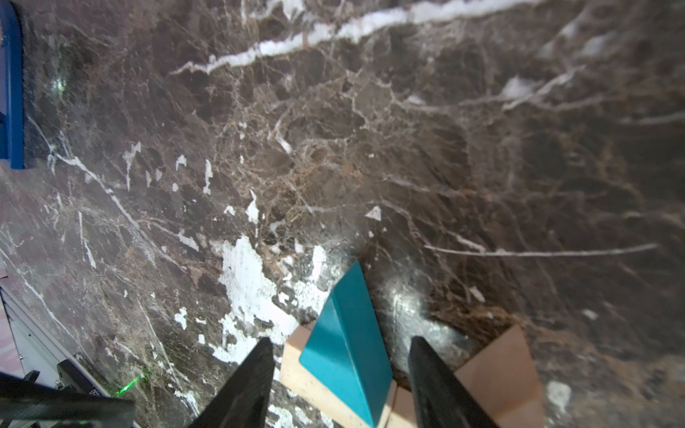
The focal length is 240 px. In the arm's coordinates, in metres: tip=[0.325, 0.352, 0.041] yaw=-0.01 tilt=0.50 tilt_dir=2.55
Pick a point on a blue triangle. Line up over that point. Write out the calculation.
Blue triangle: pixel (348, 334)
Spot straight below the gripper: (341, 351)
Gap right in the picture ≈ 0.003 m
Gap up in the picture ≈ 0.008 m
Picture right, in the arm's axes = (cos(yaw), sin(yaw)) = (cos(-0.01), sin(-0.01)) = (1.000, -0.010)
Picture up, in the arm's axes = (-sin(yaw), cos(yaw)) = (0.010, 1.000)
Move = gap right * picture right + gap up * picture up = 0.003 * (1.000, -0.010) + 0.008 * (0.010, 1.000) = (0.003, 0.008) m
New position = tip + move = (0.325, 0.352) + (0.003, 0.008) = (0.328, 0.360) m
Length of the move = sqrt(0.003^2 + 0.008^2) = 0.009 m
Lined up before moving (within 0.02 m)? 0.009 < 0.02, so yes
